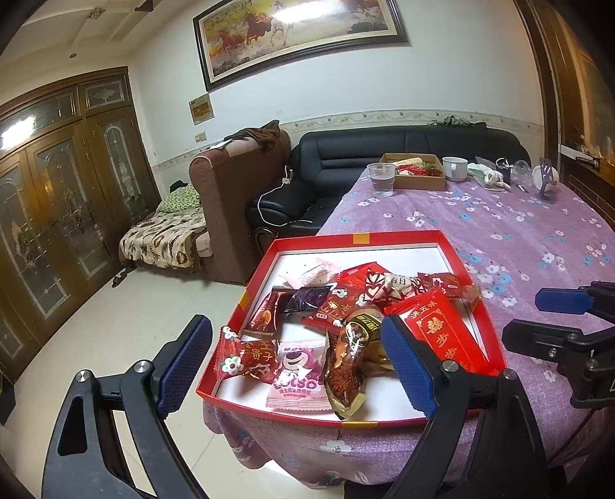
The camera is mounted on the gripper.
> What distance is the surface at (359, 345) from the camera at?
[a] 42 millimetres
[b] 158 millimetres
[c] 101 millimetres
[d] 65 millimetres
[b] 158 millimetres
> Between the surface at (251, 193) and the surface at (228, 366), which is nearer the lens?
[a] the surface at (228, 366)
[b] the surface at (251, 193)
[a] the surface at (228, 366)
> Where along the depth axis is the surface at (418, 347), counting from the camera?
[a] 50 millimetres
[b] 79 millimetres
[b] 79 millimetres
